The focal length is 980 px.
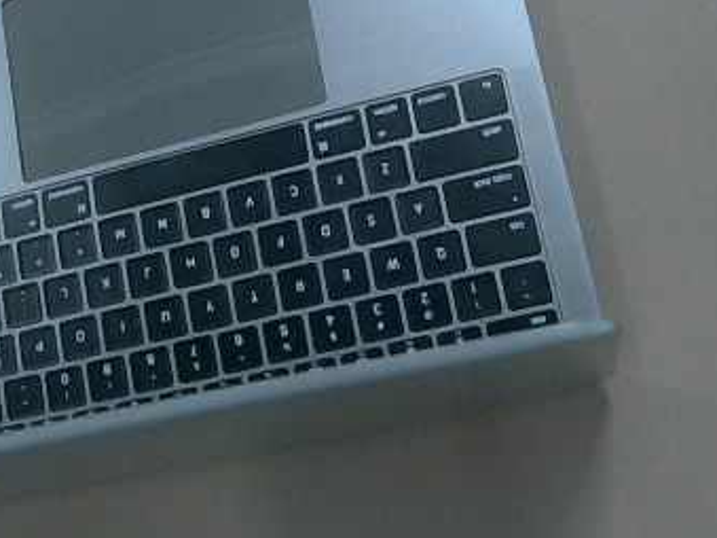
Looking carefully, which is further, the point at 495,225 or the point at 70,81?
the point at 70,81

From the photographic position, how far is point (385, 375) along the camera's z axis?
0.16 meters

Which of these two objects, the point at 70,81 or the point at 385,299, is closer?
the point at 385,299

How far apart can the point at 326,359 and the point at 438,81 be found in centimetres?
11.6

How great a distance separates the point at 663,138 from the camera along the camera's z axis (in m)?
0.36

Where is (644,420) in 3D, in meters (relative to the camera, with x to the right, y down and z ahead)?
(0.104, 0.055, 0.357)

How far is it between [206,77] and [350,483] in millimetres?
173

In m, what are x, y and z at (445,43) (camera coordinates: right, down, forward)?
(0.034, -0.088, 0.378)

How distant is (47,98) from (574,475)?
0.27 metres

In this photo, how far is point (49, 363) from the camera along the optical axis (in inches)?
15.91

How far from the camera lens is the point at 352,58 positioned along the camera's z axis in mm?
387

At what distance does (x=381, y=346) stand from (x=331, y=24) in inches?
5.14

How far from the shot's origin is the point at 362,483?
37.9 cm

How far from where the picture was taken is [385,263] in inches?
14.76

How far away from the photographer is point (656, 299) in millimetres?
359

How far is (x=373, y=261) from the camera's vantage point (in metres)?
0.38

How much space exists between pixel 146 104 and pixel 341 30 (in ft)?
0.29

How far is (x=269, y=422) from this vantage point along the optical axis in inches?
8.67

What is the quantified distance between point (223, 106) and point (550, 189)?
13.7cm

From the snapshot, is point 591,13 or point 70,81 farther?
point 70,81

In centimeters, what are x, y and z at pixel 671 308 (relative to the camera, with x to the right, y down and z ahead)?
(11.5, 1.4, 35.8)
